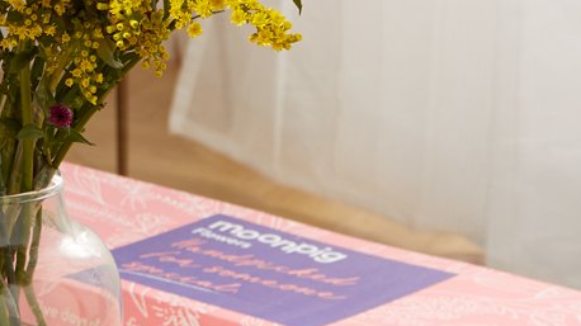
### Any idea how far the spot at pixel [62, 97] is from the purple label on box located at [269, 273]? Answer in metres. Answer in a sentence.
The distance separating the spot at pixel [62, 97] and the purple label on box located at [269, 273] is roughly 0.49 metres.

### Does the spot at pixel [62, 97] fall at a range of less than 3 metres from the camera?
yep

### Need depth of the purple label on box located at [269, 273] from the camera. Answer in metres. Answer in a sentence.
The purple label on box located at [269, 273] has a depth from the camera of 1.81 metres.

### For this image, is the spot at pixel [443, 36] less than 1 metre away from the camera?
nope

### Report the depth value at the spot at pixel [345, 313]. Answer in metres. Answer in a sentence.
The spot at pixel [345, 313] appears at a camera distance of 1.72 metres.

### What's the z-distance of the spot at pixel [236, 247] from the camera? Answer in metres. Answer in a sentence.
The photo places the spot at pixel [236, 247] at a depth of 1.87 metres.

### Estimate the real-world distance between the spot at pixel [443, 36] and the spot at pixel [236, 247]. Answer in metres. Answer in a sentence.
The real-world distance between the spot at pixel [443, 36] and the spot at pixel [236, 247] is approximately 1.57 metres.

